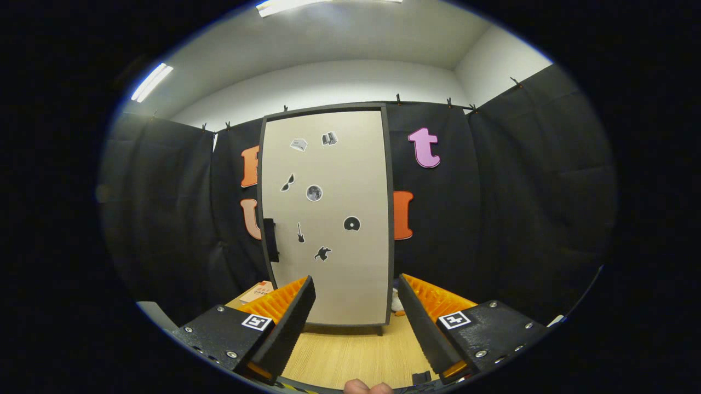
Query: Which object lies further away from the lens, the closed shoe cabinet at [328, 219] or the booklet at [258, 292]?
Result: booklet
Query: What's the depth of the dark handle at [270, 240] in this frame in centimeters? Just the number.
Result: 43.6
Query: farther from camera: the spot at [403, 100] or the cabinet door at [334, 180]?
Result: spot at [403, 100]
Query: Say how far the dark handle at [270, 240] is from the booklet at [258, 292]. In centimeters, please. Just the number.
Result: 46.8
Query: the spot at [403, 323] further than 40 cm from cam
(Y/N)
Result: Y
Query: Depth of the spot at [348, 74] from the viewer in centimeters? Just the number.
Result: 107.4
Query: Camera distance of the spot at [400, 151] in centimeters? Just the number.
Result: 97.4
